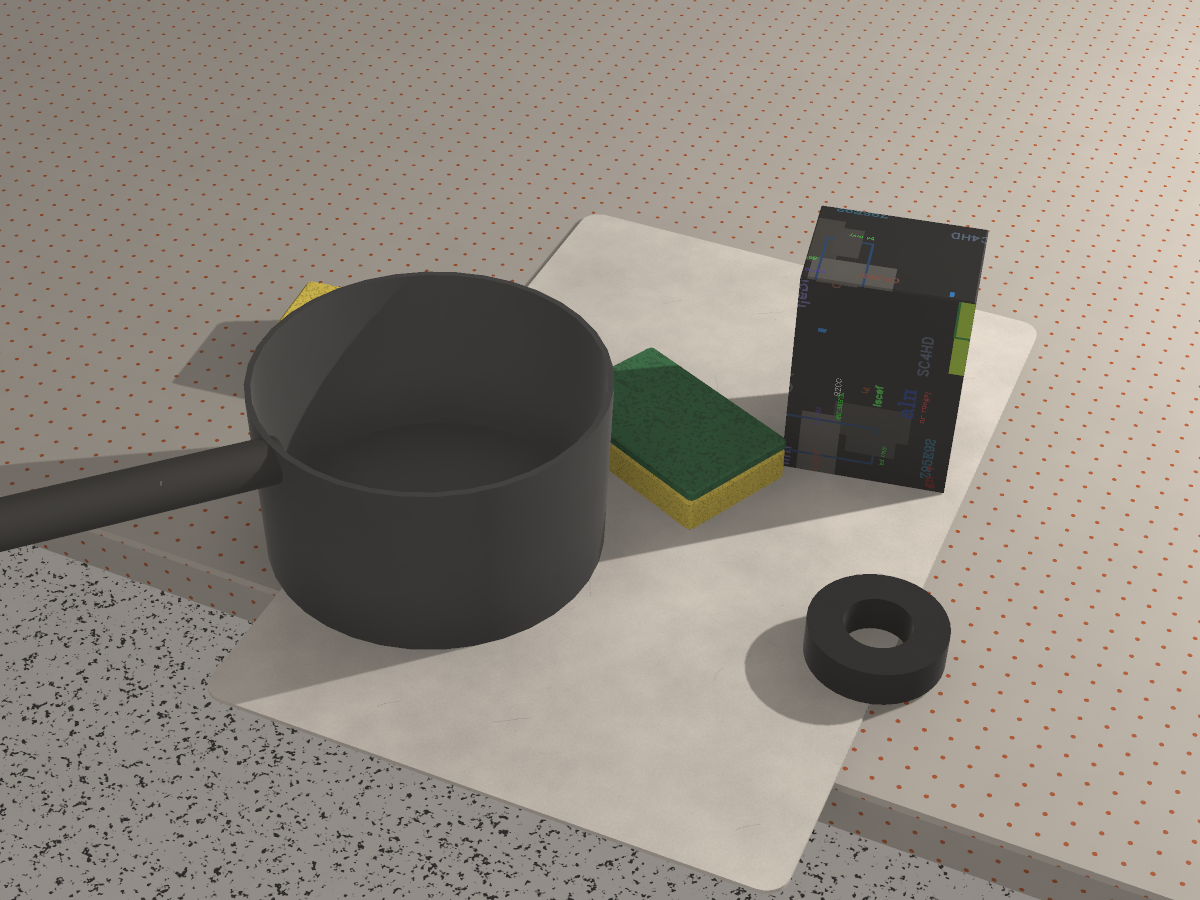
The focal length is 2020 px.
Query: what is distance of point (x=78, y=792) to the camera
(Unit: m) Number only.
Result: 1.890
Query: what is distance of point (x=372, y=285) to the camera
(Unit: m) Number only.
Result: 0.991
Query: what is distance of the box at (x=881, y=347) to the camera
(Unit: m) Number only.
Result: 0.975
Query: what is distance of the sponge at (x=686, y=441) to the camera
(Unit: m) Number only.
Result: 1.009
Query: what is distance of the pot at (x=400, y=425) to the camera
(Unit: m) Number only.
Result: 1.048
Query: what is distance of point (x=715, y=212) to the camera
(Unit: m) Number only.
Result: 1.223
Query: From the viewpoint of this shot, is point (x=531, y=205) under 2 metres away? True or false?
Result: true
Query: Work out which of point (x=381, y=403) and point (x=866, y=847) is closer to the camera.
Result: point (x=381, y=403)
